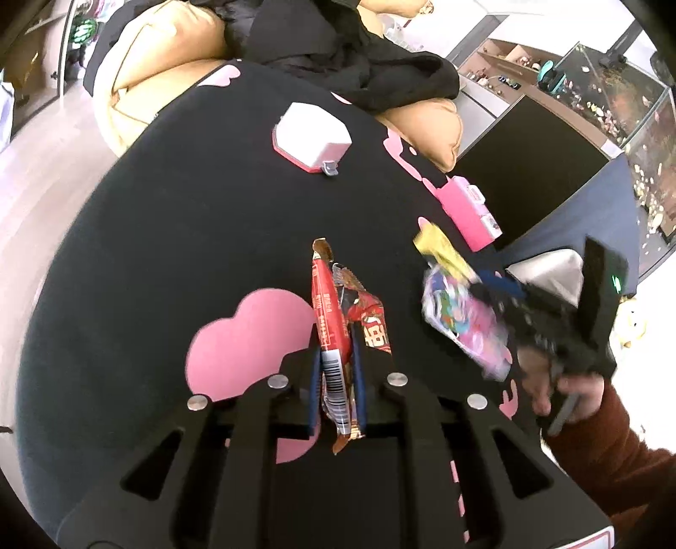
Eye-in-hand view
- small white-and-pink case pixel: (313, 135)
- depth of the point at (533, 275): 0.551 m
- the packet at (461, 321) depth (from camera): 0.199 m
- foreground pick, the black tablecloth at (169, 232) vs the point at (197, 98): The black tablecloth at (169, 232)
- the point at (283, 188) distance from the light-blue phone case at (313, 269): No light-blue phone case in this image
